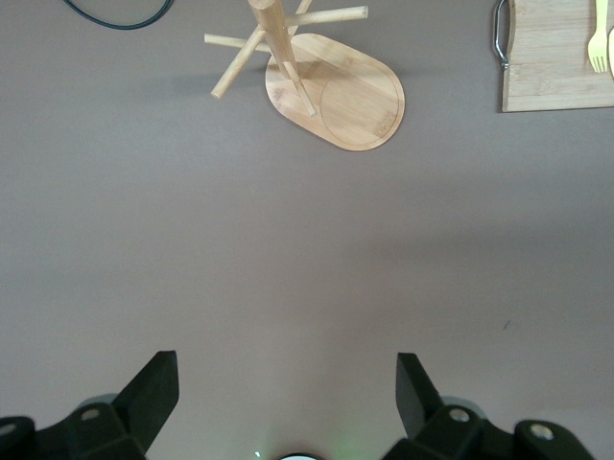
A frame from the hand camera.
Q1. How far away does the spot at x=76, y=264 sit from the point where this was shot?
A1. I'd estimate 25.2 inches.

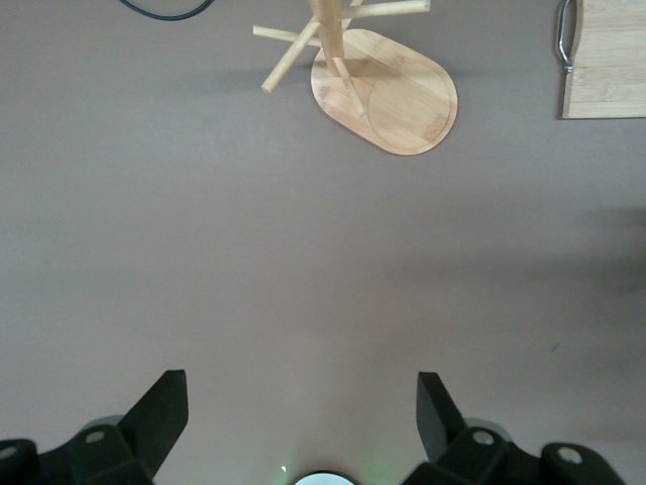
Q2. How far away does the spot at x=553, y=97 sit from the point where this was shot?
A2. I'd estimate 22.0 inches.

